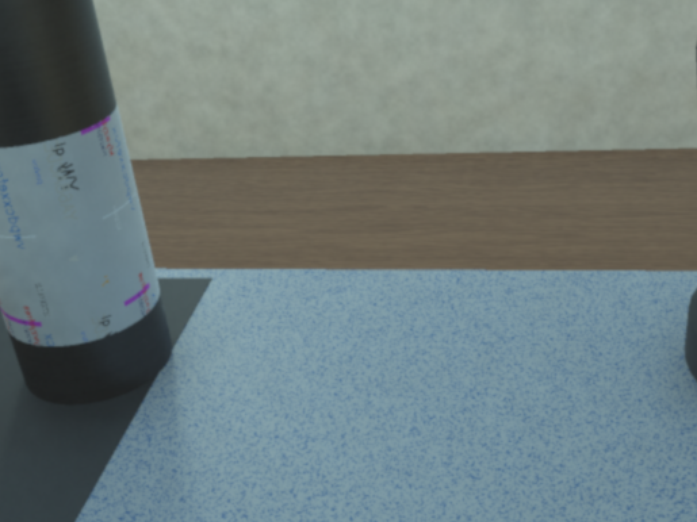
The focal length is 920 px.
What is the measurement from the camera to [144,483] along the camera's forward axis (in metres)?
0.461

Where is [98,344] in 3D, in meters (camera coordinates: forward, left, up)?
(0.510, 0.137, -0.046)

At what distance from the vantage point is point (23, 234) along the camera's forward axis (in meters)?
0.474

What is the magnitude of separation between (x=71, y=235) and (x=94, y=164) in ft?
0.128

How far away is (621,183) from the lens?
2.734m

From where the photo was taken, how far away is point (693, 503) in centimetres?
41.1

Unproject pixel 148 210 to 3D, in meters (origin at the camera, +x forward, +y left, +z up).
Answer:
(2.888, 0.621, 0.157)

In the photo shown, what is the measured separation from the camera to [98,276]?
19.48 inches

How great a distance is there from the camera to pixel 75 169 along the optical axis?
46.7 cm

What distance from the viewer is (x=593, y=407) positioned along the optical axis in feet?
1.569

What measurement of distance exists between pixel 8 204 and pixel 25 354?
97 millimetres

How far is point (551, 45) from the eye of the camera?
9.309 ft

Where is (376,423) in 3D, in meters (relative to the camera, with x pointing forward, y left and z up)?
(0.484, -0.015, -0.086)

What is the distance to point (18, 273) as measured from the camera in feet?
1.598
